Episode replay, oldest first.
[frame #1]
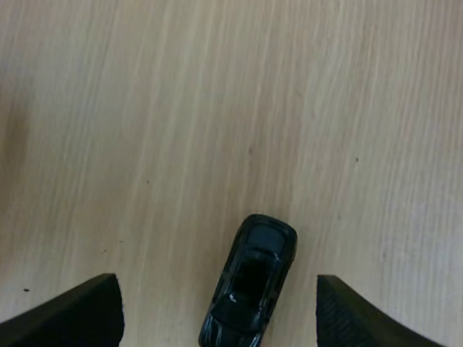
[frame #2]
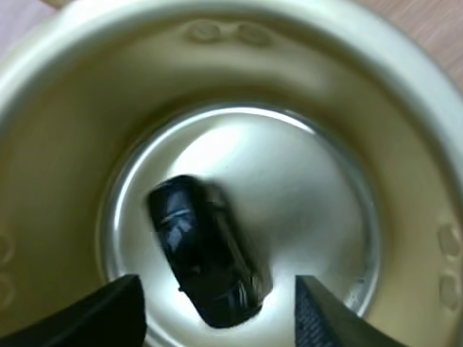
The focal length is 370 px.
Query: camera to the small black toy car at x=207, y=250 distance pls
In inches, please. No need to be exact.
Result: roughly 5 inches
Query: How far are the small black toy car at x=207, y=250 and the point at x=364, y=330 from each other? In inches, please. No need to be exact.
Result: roughly 3 inches
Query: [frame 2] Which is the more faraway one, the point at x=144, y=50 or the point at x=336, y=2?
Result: the point at x=144, y=50
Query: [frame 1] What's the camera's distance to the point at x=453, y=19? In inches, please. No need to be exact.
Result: roughly 7 inches
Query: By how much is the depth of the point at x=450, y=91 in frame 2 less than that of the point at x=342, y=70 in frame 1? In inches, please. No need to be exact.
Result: 4 inches
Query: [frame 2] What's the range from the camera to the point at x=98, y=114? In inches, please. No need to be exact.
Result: roughly 6 inches
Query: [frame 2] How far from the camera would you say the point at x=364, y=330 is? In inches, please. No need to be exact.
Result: roughly 3 inches
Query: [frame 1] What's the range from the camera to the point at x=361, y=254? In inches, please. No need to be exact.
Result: roughly 7 inches
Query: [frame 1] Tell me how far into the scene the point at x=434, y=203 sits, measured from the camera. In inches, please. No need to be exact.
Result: roughly 7 inches
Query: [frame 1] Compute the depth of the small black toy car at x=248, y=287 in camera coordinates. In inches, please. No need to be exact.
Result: roughly 6 inches
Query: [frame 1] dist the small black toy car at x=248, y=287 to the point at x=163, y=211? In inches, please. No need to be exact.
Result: roughly 2 inches
